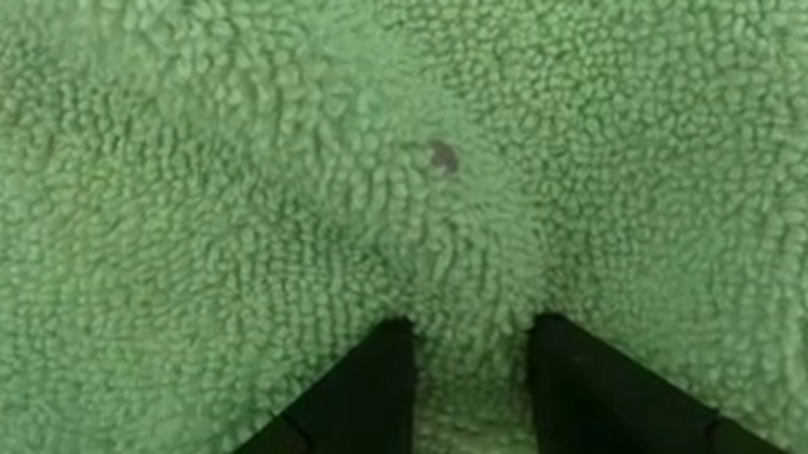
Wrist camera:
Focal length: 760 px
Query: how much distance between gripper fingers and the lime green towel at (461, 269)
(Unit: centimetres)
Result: 1.4 centimetres.
